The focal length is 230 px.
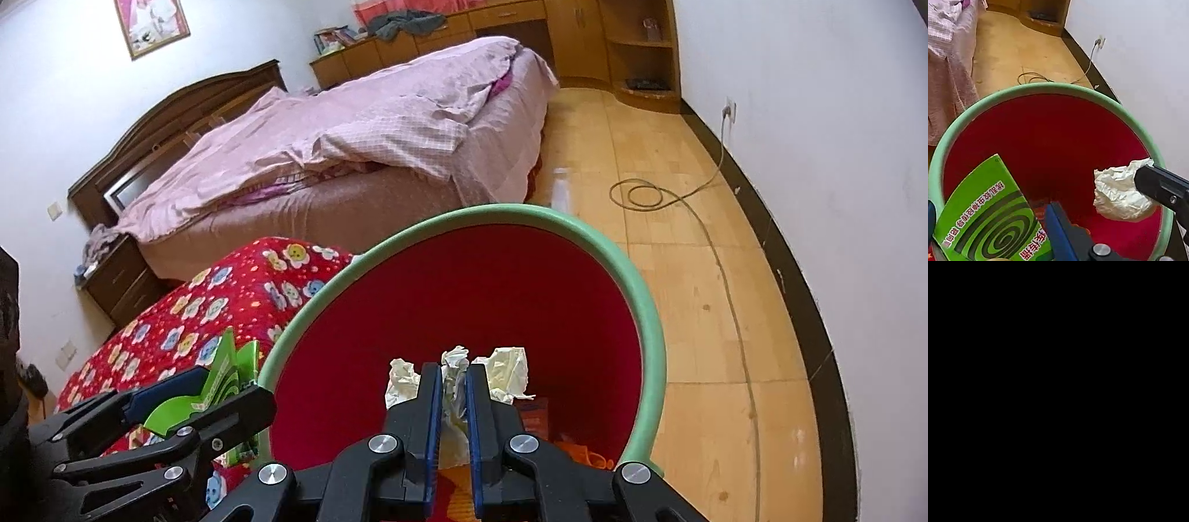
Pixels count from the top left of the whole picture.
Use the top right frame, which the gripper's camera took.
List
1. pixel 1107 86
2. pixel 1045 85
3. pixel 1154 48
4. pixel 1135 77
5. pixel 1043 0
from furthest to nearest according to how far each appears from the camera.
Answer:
pixel 1043 0 > pixel 1107 86 > pixel 1135 77 > pixel 1154 48 > pixel 1045 85

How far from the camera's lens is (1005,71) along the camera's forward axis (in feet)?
4.839

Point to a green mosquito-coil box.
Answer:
[996,228]

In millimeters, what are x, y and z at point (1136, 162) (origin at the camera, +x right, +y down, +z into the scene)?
(60, 23, 168)

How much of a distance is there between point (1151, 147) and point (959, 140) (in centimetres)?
21.0

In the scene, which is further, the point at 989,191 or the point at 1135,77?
the point at 1135,77

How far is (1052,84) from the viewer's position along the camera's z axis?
275 mm

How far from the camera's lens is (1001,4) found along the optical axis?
247.4 cm

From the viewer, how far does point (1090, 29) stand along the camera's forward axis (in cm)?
166.3

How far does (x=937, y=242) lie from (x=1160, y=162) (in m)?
0.233

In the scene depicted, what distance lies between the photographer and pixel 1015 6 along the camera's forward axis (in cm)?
247.0

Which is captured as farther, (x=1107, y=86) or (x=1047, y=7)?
(x=1047, y=7)

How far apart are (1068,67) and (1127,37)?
619 millimetres

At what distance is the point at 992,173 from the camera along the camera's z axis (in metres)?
0.111

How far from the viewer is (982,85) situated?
128.6 centimetres

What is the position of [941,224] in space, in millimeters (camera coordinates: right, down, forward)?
(-56, 47, 98)

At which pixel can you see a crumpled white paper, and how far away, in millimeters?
(1121, 194), 163 millimeters

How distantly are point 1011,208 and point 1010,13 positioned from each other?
112.49 inches

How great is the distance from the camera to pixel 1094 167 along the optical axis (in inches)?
12.94
